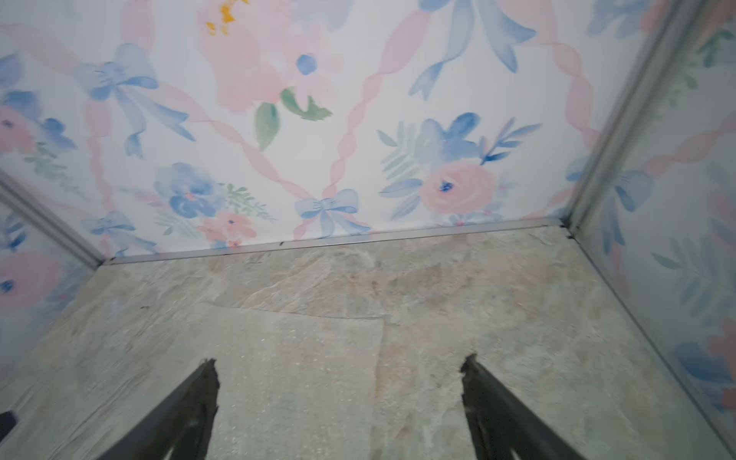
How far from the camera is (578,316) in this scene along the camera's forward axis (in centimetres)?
40.7

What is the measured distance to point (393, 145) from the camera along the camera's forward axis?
0.474 m

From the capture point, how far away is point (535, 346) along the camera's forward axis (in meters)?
0.387

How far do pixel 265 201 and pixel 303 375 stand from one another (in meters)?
0.339

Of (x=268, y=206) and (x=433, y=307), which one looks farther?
(x=268, y=206)

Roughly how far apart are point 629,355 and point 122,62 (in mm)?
866

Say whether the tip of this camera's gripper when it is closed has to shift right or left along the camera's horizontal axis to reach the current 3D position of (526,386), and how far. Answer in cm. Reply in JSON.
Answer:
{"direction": "right", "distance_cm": 23.9}

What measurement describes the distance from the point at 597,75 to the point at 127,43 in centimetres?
71.6

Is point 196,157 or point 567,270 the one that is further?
point 196,157

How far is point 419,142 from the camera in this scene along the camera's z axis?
0.465 meters

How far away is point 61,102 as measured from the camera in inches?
18.03

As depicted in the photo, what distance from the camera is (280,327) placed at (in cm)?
47.8

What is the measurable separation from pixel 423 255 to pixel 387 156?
0.666 feet

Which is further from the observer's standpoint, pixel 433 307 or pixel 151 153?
pixel 151 153

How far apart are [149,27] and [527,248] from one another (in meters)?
0.730

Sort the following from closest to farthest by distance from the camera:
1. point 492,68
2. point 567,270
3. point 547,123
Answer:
point 492,68
point 547,123
point 567,270

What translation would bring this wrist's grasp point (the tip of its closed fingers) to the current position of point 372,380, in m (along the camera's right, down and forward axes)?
(0.029, 0.161, 0.293)

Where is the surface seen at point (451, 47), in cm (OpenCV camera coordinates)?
(14.5, -24.8, 37.4)

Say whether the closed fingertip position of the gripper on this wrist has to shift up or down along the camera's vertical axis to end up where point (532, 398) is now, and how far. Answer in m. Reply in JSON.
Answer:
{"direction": "down", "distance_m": 0.159}

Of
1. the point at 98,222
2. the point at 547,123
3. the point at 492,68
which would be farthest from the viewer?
the point at 98,222

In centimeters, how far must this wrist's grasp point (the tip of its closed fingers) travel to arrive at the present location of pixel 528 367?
39.7

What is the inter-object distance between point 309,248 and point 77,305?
1.840 feet

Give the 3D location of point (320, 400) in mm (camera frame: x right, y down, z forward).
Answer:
(-47, 235, 382)

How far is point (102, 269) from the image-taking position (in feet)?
2.230

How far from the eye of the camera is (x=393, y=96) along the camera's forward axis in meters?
0.421

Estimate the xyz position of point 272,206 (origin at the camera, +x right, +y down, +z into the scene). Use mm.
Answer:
(-179, -51, 579)

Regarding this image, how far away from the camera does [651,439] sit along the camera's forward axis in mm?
303
